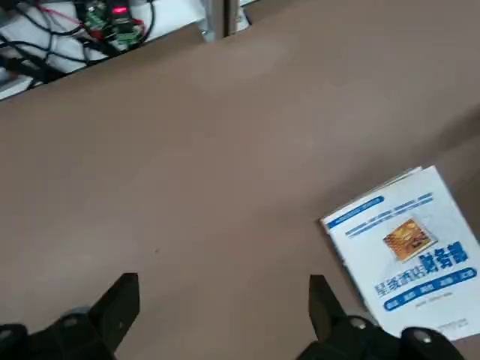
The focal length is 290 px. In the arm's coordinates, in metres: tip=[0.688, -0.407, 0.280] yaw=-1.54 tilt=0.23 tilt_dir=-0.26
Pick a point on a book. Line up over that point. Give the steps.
Book: at (405, 256)
Going straight down, the gripper lands at: (226, 234)
Offset right in the image ≈ 0.260 m
Offset up in the image ≈ -0.032 m
Image right, in the arm's axes = (cos(yaw), sin(yaw)) = (cos(-1.54), sin(-1.54)) = (0.031, -1.000)
Image up, in the arm's axes = (-sin(yaw), cos(yaw)) = (1.000, 0.031)
Move = offset right * image right + offset up * image up = 0.260 * (0.031, -1.000) + (-0.032) * (1.000, 0.031) = (-0.024, -0.261) m
New position = tip + move = (0.688, -0.407) + (-0.024, -0.261) = (0.664, -0.668) m
Length of the move = sqrt((-0.024)^2 + (-0.261)^2) = 0.262 m
Already lined up (within 0.02 m)? 0.262 >= 0.02, so no
